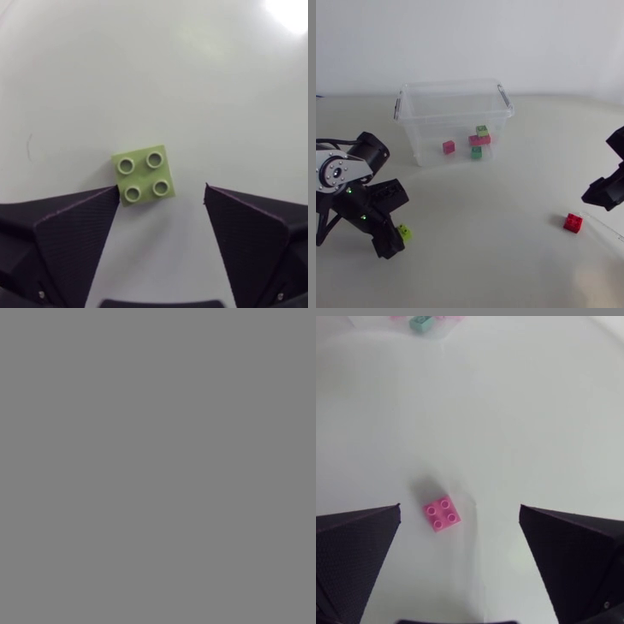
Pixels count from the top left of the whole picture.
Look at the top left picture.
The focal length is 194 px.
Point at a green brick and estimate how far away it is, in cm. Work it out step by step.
Position in the image: (144, 175)
Edge pixels: (116, 181), (169, 170)
Apparent span = √((169 - 116)² + (181 - 170)²) = 54 px
Real span ≈ 3.2 cm
Depth = focal length × real span / apparent span = 194 × 3.2 / 54 = 11.5 cm
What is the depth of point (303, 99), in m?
0.14
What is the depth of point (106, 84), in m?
0.13
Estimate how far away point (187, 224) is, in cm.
12.7
